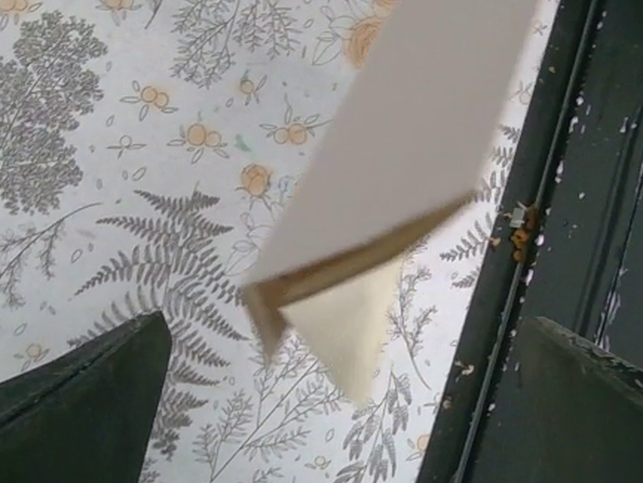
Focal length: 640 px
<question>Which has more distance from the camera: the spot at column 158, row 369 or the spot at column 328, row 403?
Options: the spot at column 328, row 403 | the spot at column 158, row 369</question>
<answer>the spot at column 328, row 403</answer>
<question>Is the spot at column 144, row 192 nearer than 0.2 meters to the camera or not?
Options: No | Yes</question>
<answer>No</answer>
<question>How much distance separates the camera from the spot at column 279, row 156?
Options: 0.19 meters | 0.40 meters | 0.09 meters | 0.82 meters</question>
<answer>0.40 meters</answer>
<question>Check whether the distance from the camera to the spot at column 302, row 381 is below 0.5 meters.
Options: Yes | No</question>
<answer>Yes</answer>
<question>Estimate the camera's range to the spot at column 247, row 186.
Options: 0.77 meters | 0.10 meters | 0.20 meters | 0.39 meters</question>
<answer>0.39 meters</answer>
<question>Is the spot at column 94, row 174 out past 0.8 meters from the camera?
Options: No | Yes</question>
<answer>No</answer>
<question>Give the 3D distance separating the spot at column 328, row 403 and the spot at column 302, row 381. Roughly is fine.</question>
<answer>0.02 meters</answer>
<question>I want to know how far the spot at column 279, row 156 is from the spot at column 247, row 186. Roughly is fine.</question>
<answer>0.03 meters</answer>
